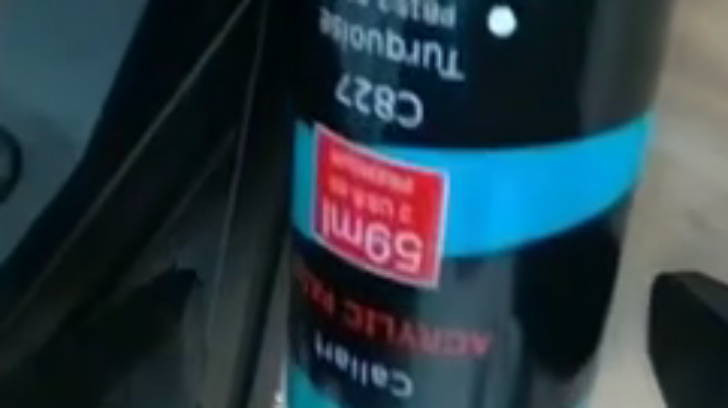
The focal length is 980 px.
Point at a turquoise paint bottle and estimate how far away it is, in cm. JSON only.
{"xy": [493, 125], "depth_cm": 8.4}
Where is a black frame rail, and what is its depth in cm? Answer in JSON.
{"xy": [70, 125], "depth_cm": 9.2}
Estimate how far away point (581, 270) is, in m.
0.094
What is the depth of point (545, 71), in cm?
8.3
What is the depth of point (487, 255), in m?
0.089
